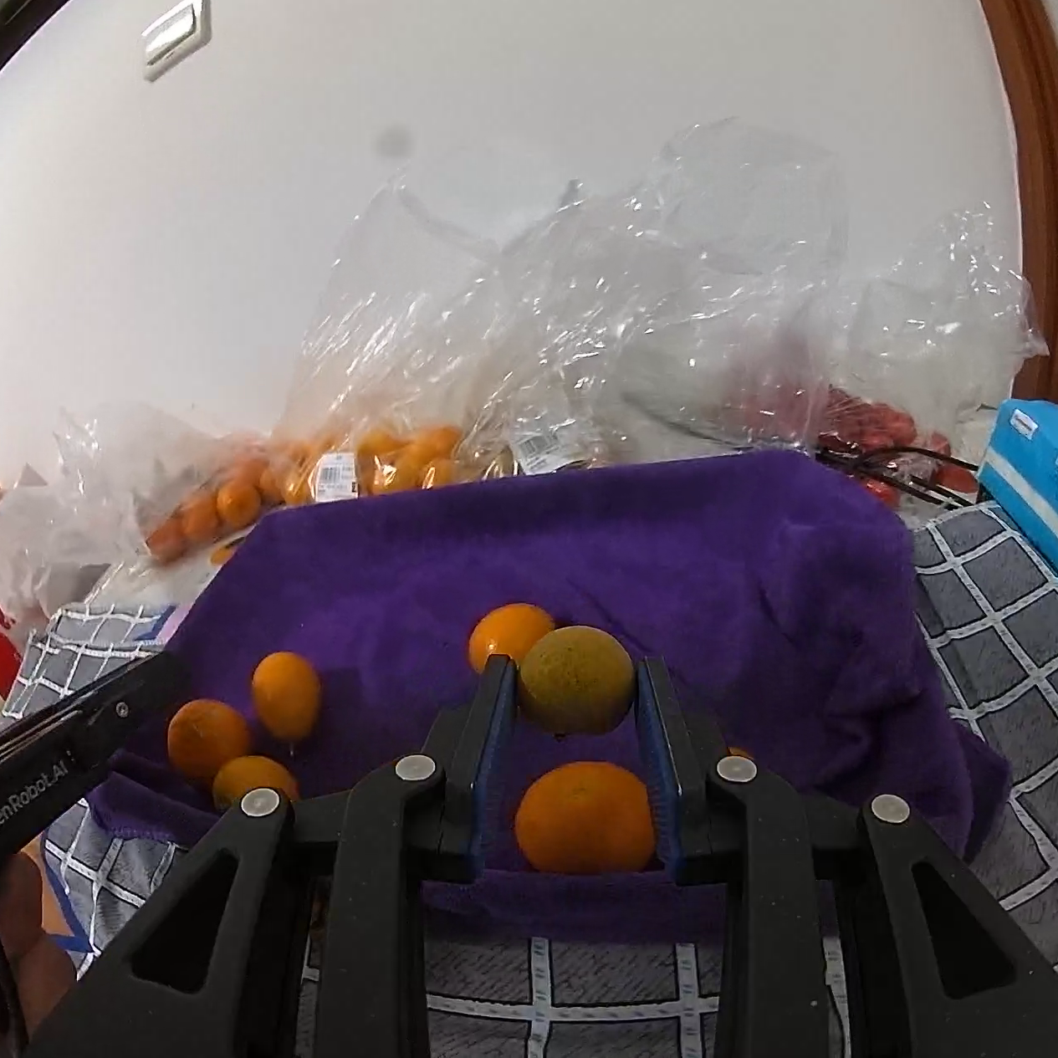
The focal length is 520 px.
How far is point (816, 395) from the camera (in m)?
0.258
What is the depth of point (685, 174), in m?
0.156
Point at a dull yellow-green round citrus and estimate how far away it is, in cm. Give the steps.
Pixel: (577, 678)
Endpoints: (519, 683), (634, 678)
Apparent size = sqrt((634 - 519)**2 + (683 - 678)**2) = 115 px
True size ~ 2.5 cm
Distance from the camera = focal length * true size / apparent size = 520 * 2.5 / 115 = 11.3 cm
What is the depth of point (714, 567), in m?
0.240
